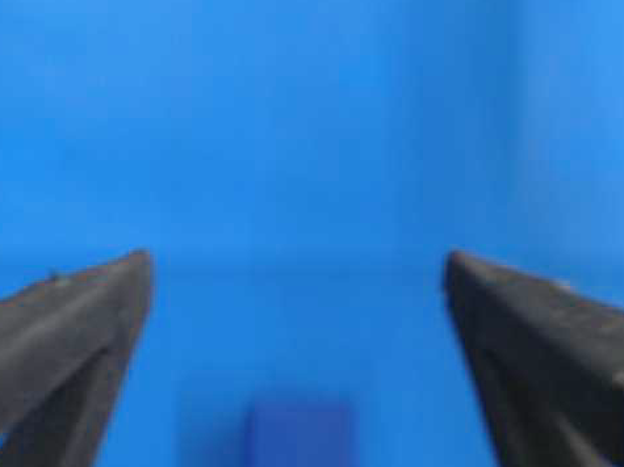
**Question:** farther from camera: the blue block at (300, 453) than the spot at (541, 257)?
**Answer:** Nope.

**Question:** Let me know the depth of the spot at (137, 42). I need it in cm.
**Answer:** Approx. 38.6 centimeters.

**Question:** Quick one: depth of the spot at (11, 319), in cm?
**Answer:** Approx. 11.7 centimeters.

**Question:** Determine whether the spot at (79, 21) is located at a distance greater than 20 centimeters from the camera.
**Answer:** Yep.

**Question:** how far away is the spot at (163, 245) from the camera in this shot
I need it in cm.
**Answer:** Approx. 35.1 centimeters.

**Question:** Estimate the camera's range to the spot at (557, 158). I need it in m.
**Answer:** Approx. 0.380 meters.

